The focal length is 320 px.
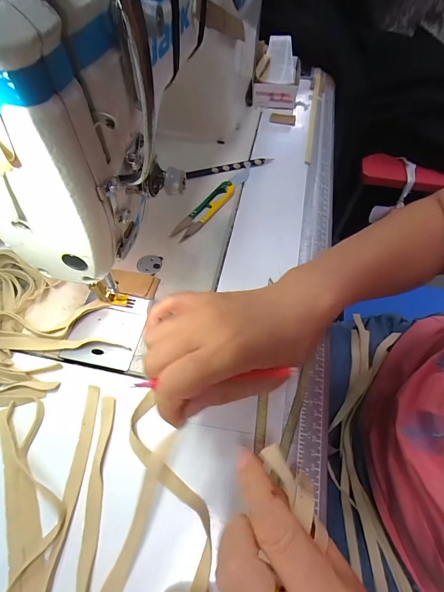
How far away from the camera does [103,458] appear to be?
23.4 centimetres

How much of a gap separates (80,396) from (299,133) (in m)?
0.445

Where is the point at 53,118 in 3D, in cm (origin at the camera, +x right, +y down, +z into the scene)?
(-7.0, -7.4, 13.2)

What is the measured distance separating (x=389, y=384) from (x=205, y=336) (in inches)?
10.40

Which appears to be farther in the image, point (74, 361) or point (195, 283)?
point (195, 283)

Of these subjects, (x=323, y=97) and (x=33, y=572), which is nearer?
(x=33, y=572)

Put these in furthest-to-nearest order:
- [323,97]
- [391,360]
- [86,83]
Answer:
[323,97]
[391,360]
[86,83]

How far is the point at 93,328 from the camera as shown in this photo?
0.289 metres

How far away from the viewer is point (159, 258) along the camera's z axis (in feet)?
1.090

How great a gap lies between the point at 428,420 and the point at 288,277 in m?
0.168

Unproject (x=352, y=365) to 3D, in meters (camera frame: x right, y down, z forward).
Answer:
(0.165, 0.088, 0.399)

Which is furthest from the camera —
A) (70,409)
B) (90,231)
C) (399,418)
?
(399,418)

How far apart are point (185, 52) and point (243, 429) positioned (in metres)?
0.305

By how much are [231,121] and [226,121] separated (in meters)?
0.015

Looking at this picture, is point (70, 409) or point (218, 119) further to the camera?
point (218, 119)

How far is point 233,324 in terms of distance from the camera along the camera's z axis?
0.630 feet

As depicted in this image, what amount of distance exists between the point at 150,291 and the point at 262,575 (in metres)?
0.231

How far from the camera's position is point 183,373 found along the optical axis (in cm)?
17.5

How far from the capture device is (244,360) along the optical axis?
0.595 feet

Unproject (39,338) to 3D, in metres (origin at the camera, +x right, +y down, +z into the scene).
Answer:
(-0.159, 0.037, 0.275)

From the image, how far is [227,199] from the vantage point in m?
0.374

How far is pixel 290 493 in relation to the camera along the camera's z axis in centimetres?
17.0

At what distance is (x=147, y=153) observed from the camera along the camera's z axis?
0.162 metres
